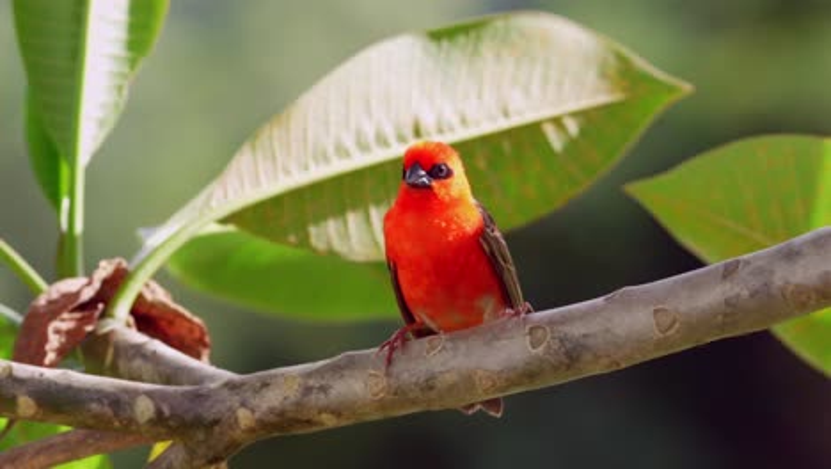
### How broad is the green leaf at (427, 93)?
9.1cm

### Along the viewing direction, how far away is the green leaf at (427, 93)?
99.1cm

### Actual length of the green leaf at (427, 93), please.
24.0cm

